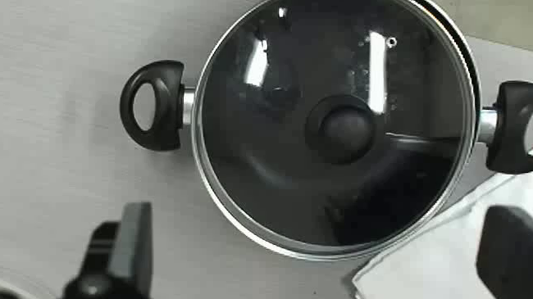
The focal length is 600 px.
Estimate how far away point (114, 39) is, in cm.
62.4
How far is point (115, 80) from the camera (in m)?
0.64
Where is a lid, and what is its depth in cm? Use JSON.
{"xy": [282, 181], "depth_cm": 61.6}
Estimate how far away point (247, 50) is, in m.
0.55
